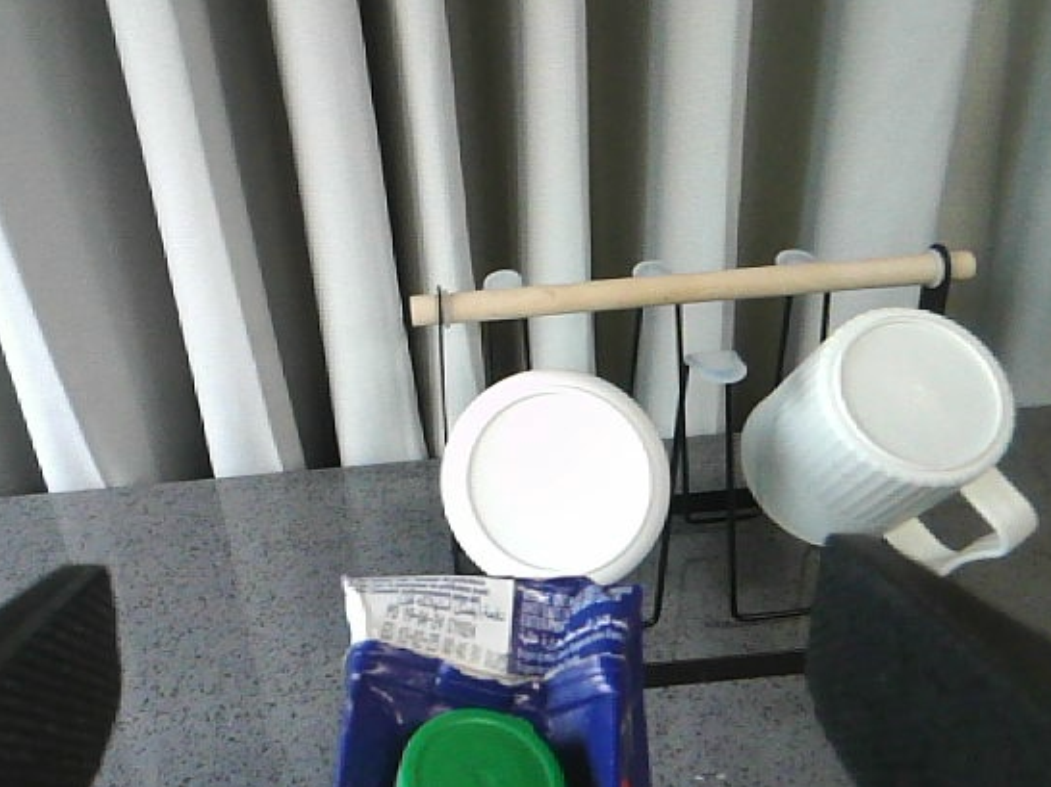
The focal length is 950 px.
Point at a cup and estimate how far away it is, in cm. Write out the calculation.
Location: (892, 422)
Opposite edges: (746, 475), (1014, 421)
Size in the image = √((1014 − 746)² + (475 − 421)²) = 273 px
Physical size ≈ 11.2 cm
Depth = focal length × physical size / size in the image = 950 × 11.2 / 273 = 39.0 cm
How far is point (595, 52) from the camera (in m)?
0.511
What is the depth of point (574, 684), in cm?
18.7
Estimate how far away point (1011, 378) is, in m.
0.614
